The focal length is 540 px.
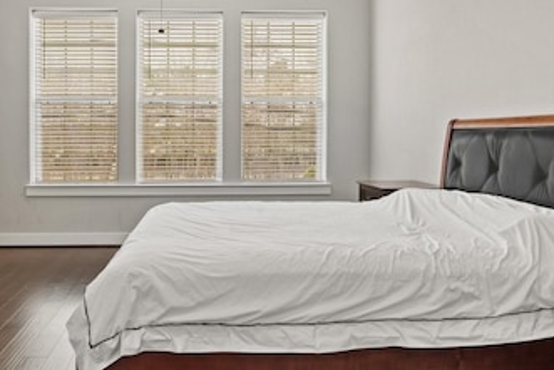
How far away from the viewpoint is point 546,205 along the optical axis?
274 centimetres

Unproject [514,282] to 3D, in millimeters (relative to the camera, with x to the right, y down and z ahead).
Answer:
(838, 338, 2075)

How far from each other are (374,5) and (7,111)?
3774 millimetres

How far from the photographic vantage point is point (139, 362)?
1.90 metres

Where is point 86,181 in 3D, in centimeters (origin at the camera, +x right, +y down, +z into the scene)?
(-190, -3, 514)

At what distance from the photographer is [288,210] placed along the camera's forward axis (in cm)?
313

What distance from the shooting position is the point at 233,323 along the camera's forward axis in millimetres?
1937

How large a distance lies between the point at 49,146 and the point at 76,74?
2.51 ft

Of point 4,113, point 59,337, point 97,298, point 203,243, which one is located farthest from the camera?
point 4,113

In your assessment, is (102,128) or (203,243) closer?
(203,243)

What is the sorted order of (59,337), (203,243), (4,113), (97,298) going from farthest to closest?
(4,113) > (59,337) > (203,243) > (97,298)

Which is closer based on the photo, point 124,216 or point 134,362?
point 134,362

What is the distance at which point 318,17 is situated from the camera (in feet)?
17.7

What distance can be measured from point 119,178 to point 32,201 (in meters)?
0.88

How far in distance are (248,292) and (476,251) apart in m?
0.88

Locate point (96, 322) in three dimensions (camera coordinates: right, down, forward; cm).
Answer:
(-63, 47, 184)

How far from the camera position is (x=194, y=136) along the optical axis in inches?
209

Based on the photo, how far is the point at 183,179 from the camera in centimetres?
531

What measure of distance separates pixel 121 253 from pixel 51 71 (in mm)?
3636

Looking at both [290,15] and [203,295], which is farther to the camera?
[290,15]

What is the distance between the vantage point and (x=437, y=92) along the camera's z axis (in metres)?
4.07

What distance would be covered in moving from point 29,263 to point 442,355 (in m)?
3.64

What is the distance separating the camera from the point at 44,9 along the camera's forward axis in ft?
16.1
